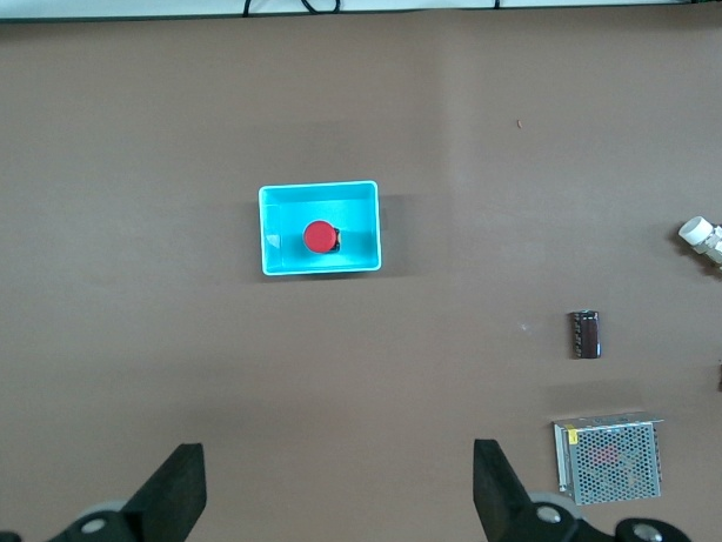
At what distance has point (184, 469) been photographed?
0.132 metres

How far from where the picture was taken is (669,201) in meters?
0.605

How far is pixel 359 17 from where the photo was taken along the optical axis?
0.625 m

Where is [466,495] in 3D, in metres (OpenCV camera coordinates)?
(0.144, 0.307, 0.609)

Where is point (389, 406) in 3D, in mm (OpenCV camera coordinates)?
(39, 184, 616)

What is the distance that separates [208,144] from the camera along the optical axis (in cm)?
63.1

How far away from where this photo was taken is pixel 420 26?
0.622 meters

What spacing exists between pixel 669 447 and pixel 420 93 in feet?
1.930

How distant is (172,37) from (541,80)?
20.05 inches

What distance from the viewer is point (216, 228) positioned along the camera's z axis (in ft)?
2.065

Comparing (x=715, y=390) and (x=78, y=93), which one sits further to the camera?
(x=78, y=93)

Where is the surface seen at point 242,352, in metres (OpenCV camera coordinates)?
(-0.162, 0.111, 0.625)

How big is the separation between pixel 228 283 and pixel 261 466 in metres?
0.255

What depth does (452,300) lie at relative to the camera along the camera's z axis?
0.615 metres

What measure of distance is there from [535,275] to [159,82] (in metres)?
0.579

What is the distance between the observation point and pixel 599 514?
601 millimetres

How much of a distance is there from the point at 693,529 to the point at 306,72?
814 mm

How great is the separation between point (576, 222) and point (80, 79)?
0.710m

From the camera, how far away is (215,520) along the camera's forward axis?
62.2 cm
